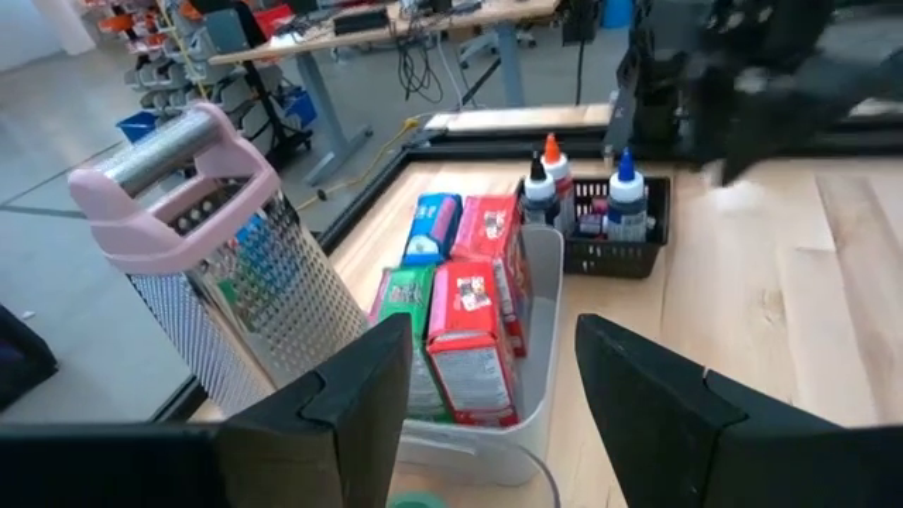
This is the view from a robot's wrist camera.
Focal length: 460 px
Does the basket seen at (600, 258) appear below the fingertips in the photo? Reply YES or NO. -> NO
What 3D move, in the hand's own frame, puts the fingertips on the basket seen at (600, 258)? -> Right by 0.124 m; down by 0.091 m; forward by 0.304 m
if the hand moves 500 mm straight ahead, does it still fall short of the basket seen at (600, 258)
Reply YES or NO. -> NO
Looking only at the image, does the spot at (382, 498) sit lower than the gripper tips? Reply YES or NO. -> YES
